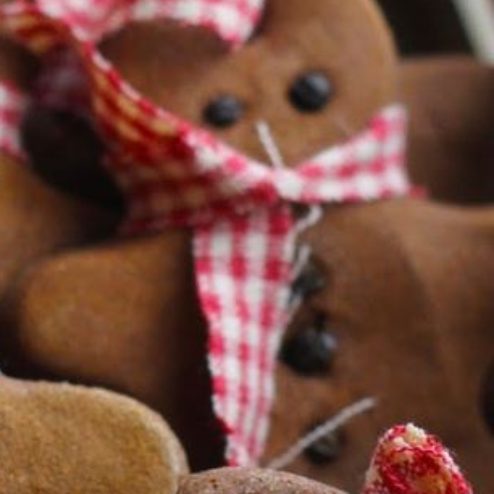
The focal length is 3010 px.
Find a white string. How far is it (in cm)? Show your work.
Pixel: (320, 433)
Endpoints: (267, 468), (376, 399)
Size in the image = sqrt((376 - 267)^2 + (468 - 399)^2) = 129 px
Real size ≈ 1.4 cm
Depth = focal length * real size / size in the image = 3010 * 1.4 / 129 = 32.7 cm
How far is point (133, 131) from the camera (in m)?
0.334
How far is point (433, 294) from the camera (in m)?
0.335
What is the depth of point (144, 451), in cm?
30.6
